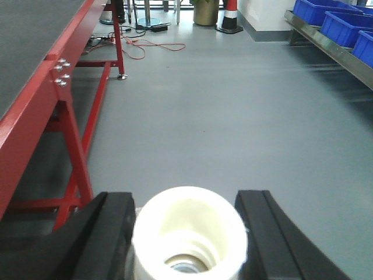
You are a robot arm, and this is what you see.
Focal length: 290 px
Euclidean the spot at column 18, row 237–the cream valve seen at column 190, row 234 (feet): 5
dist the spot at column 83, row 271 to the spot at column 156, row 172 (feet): 5
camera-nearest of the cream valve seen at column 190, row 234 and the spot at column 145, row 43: cream valve seen at column 190, row 234
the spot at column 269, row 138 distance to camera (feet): 6
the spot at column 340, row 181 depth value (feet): 5
